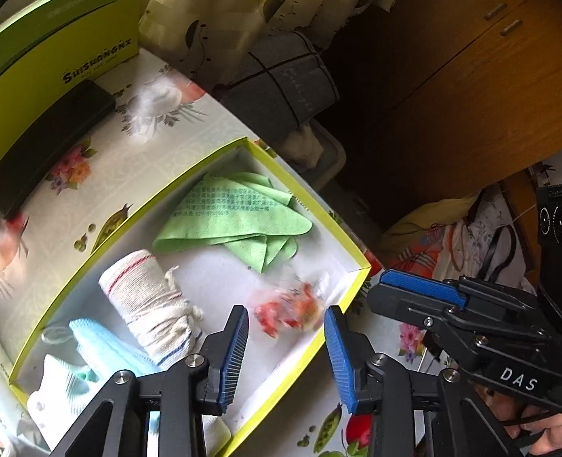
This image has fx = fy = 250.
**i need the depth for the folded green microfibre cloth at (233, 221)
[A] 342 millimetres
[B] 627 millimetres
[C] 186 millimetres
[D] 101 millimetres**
C

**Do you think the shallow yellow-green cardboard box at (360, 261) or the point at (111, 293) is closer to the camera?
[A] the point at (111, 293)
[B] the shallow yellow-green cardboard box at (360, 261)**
A

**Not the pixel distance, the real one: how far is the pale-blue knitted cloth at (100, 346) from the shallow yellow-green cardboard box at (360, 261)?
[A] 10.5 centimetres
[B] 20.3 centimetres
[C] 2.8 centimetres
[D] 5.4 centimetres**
B

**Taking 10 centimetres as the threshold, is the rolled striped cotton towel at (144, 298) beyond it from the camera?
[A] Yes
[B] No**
A

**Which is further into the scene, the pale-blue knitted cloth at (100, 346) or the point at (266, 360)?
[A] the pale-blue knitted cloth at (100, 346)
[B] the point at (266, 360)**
B

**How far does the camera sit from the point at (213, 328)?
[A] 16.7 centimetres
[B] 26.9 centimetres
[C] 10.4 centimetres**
A

